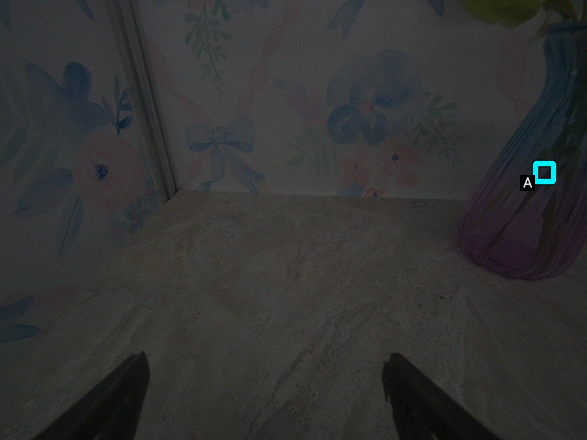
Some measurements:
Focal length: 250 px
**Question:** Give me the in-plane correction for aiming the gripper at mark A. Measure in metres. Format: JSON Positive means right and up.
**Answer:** {"right_m": 0.271, "up_m": 0.025}

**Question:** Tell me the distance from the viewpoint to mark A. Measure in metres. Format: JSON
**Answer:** {"result_m": 0.237}

